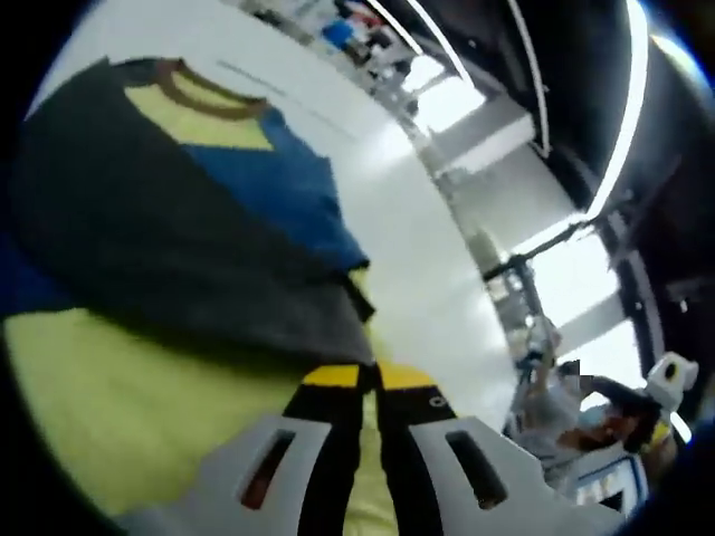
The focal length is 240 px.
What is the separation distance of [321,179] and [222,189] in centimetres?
11.0

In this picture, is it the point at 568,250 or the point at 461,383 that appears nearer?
the point at 461,383

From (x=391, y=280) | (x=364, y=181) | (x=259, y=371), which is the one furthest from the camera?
(x=364, y=181)

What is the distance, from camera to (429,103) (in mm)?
4243

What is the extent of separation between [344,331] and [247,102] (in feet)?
0.80

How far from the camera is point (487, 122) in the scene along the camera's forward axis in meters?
3.33

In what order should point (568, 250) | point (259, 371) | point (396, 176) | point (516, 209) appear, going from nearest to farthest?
1. point (259, 371)
2. point (396, 176)
3. point (568, 250)
4. point (516, 209)

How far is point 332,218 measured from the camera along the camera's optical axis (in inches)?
7.74

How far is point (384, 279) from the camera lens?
0.24 meters

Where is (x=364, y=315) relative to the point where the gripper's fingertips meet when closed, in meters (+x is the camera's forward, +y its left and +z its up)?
(0.047, -0.001, 0.012)

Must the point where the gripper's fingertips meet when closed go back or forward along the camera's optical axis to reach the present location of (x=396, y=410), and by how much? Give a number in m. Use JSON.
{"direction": "back", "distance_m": 0.056}

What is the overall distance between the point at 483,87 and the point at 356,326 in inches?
225.44

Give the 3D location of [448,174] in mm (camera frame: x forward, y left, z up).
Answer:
(3695, -1394, 1496)

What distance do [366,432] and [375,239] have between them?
0.19m

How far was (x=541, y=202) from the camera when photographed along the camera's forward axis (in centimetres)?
353.5

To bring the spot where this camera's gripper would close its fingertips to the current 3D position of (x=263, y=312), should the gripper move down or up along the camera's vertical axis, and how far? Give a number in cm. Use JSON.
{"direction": "up", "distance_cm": 2.5}

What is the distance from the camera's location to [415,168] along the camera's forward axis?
65.5 cm

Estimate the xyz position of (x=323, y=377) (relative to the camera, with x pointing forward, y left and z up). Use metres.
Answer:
(0.088, 0.018, -0.047)

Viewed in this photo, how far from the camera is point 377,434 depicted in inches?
5.05

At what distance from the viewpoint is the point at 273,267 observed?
131 millimetres

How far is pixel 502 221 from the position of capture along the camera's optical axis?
12.982 feet

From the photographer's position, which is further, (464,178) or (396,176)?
(464,178)

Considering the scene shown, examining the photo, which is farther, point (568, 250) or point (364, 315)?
point (568, 250)

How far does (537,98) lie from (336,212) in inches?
174.67

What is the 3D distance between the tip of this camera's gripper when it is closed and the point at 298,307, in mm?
44

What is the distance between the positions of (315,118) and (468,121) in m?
4.54

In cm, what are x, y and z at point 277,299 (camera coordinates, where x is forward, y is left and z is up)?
(12.2, 4.8, -2.0)
